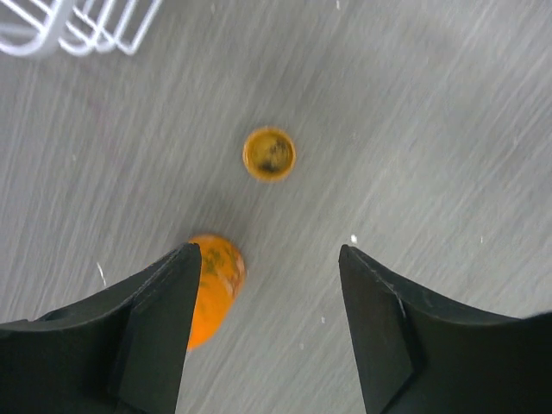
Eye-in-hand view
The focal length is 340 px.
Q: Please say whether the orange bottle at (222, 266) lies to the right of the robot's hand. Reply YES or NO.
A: NO.
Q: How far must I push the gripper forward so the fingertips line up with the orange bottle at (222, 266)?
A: The approach depth from the fingertips to the orange bottle at (222, 266) is about 1.8 in.
